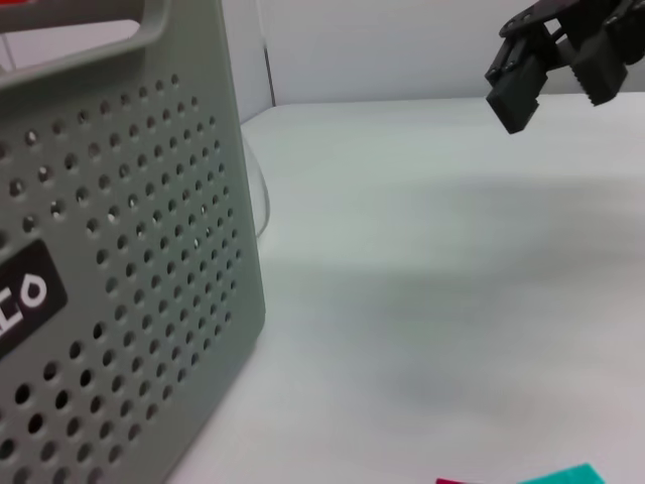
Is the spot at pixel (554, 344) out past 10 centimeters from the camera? Yes
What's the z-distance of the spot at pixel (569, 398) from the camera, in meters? From the viewpoint of this photo, the spot at pixel (569, 398) is 0.251 meters away.
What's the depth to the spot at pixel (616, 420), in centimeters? From the viewpoint of this photo, the spot at pixel (616, 420) is 23.7 centimeters away.
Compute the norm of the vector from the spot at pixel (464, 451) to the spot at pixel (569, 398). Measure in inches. The spot at pixel (569, 398) lies at a distance from the spot at pixel (464, 451) of about 2.1 inches.
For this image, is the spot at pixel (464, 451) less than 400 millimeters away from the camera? Yes
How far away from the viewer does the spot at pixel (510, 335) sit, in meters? The distance between the lens and the spot at pixel (510, 335) is 0.294 meters.
